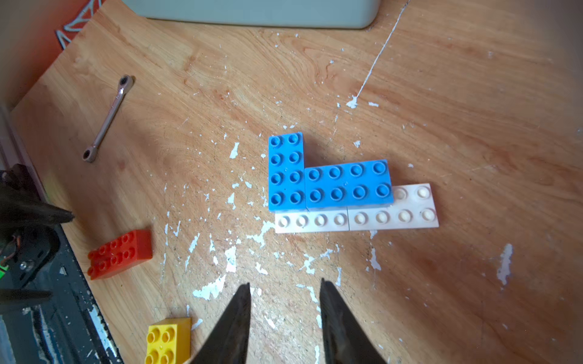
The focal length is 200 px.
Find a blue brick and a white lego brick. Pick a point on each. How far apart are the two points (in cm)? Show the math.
Blue brick: pixel (351, 183), depth ≈ 15.7 cm
White lego brick: pixel (410, 213), depth ≈ 16.3 cm
Gap across the image ≈ 5.4 cm
Depth gap = 16.3 - 15.7 = 0.6 cm
Total distance = sqrt(gap across the image^2 + depth gap^2) = sqrt(5.4^2 + 0.6^2) = 5.4 cm
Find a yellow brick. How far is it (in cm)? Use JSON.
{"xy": [168, 332], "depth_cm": 18.3}
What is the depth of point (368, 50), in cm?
23.5
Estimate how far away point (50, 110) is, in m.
0.379
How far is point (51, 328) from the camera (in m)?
0.246
